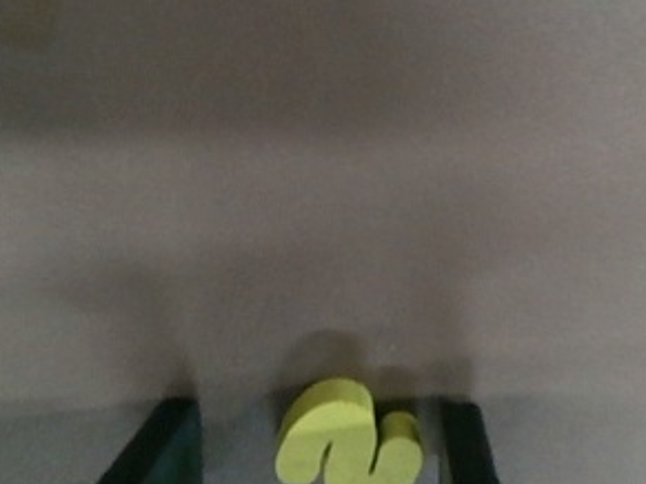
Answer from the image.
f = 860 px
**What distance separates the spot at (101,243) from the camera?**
147 mm

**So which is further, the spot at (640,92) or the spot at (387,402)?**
the spot at (387,402)

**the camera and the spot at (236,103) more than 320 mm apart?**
no

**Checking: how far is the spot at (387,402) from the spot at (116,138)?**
67 mm

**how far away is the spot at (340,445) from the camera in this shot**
153 mm

